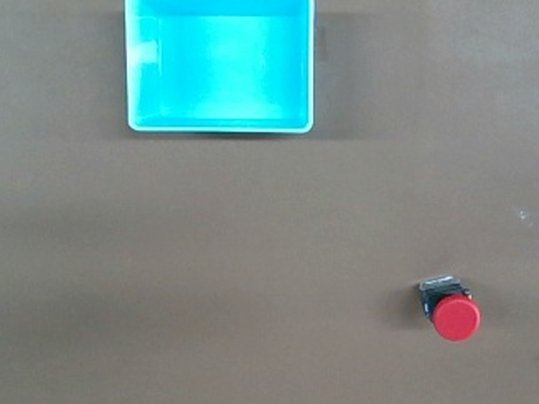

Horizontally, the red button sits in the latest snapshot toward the right.
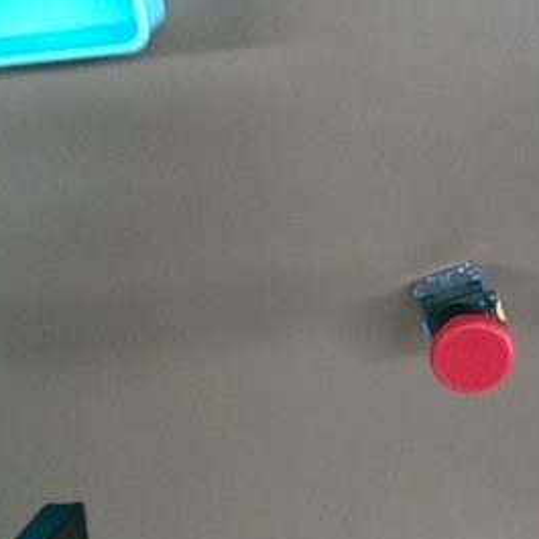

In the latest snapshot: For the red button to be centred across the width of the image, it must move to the left.
